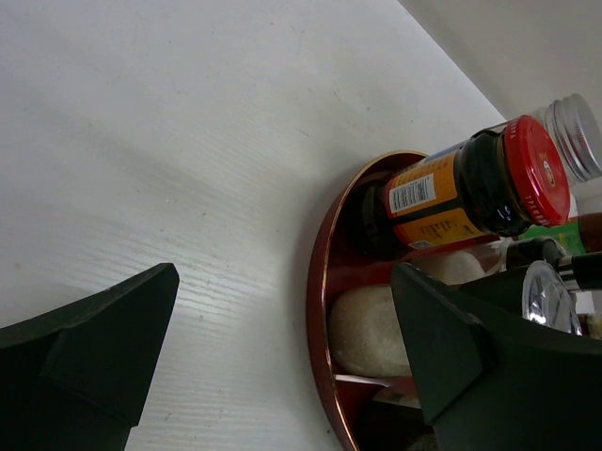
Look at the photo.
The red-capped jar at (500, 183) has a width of 61 mm.
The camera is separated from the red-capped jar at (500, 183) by 198 mm.
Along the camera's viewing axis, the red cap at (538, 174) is 192 mm out.
